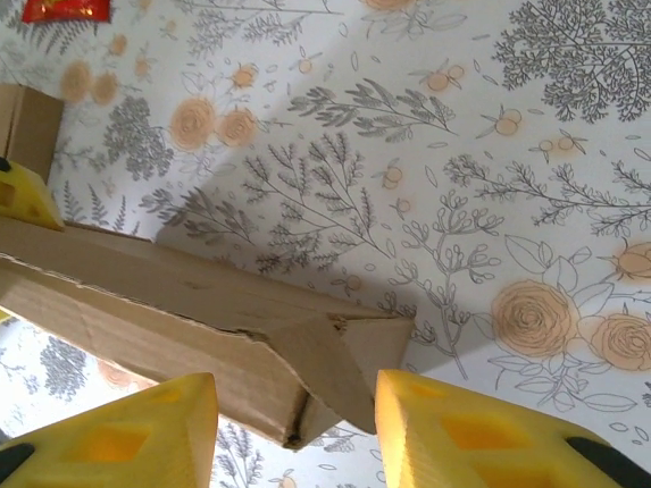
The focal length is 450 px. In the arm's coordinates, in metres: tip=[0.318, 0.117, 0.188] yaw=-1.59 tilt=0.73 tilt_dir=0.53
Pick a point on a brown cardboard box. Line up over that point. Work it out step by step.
Brown cardboard box: pixel (6, 120)
Going straight down, the gripper lands at: (425, 330)
Error right in the image ≈ -0.324 m
Error up in the image ≈ 0.170 m
Image right, in the arm's axes = (cos(yaw), sin(yaw)) = (cos(-1.59), sin(-1.59)) = (-0.019, -1.000)
Image up, in the arm's axes = (-sin(yaw), cos(yaw)) = (1.000, -0.019)
Move = error right · image right + error up · image up = -0.324 · (-0.019, -1.000) + 0.170 · (1.000, -0.019) = (0.176, 0.321) m
Goal = tip + move = (0.318, 0.117) + (0.176, 0.321) = (0.494, 0.438) m
Distance to move = √(0.176² + 0.321²) = 0.366 m
Lined up before moving (within 0.02 m)? 0.366 ≥ 0.02, so no
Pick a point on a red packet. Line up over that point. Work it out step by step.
Red packet: pixel (86, 2)
Going straight down, the gripper lands at: (425, 330)
Error right in the image ≈ -0.267 m
Error up in the image ≈ 0.278 m
Image right, in the arm's axes = (cos(yaw), sin(yaw)) = (cos(-1.59), sin(-1.59)) = (-0.019, -1.000)
Image up, in the arm's axes = (-sin(yaw), cos(yaw)) = (1.000, -0.019)
Move = error right · image right + error up · image up = -0.267 · (-0.019, -1.000) + 0.278 · (1.000, -0.019) = (0.283, 0.262) m
Goal = tip + move = (0.318, 0.117) + (0.283, 0.262) = (0.601, 0.379) m
Distance to move = √(0.283² + 0.262²) = 0.386 m
Lined up before moving (within 0.02 m)? 0.386 ≥ 0.02, so no
